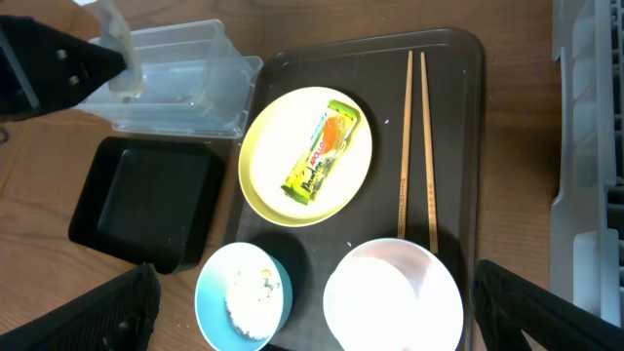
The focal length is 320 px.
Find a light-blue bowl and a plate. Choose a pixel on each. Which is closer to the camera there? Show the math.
Light-blue bowl: pixel (239, 256), depth ≈ 38.8 cm
Plate: pixel (276, 142), depth ≈ 44.1 cm
Comparison: 38.8 < 44.1
Answer: light-blue bowl
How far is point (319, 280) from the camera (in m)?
0.36
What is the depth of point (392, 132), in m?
0.38
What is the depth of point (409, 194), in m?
0.35
